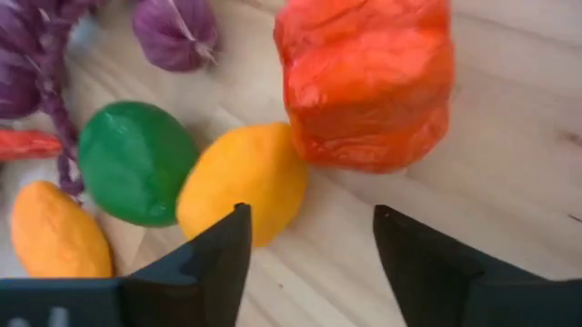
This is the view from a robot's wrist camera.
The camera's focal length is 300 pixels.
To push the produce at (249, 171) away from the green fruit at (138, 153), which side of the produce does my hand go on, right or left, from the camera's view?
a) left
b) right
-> a
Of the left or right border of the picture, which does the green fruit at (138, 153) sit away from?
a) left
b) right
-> b
